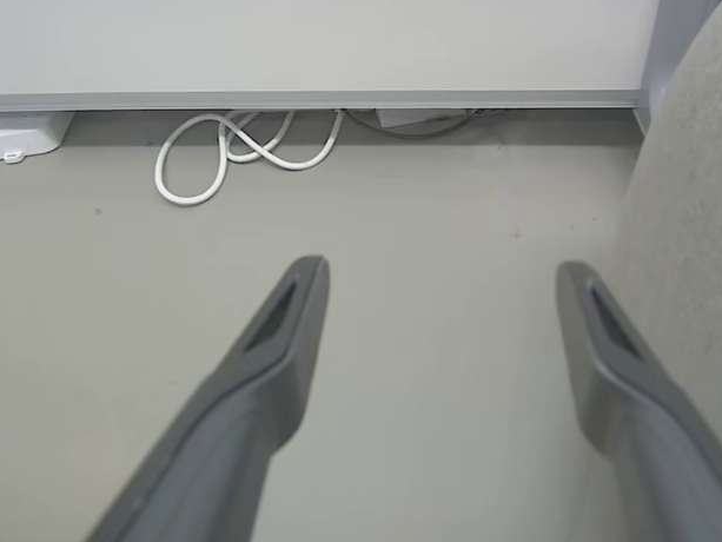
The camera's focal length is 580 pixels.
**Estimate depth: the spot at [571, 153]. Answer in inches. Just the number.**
23.8

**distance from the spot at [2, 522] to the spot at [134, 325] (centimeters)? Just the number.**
16.6

